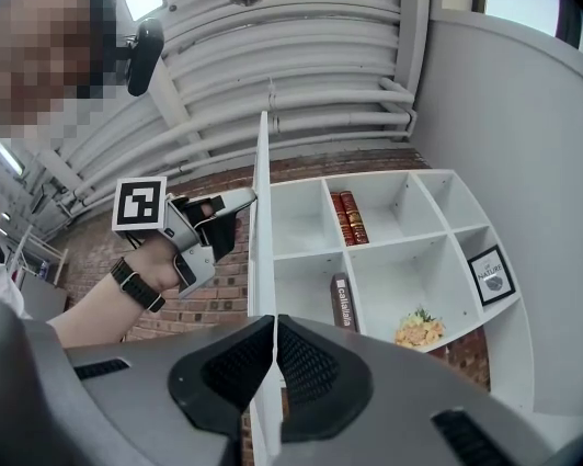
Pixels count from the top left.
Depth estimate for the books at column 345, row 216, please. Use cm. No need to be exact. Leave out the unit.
61
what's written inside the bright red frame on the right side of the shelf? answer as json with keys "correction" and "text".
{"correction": "the frame is black, not red", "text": "the readable word is nature"}
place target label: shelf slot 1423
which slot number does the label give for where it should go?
the label gives slot 1423.
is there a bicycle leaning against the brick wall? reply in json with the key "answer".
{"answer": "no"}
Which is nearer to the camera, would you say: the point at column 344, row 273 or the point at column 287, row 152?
point at column 344, row 273
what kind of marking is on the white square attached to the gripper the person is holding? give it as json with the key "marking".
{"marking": "black and white blocky square code"}
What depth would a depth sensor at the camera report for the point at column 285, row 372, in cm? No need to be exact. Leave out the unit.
9
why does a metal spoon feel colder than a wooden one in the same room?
metal conducts heat away from your hand faster than wood does, so it feels colder.
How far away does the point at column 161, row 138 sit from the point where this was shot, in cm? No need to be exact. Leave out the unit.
89
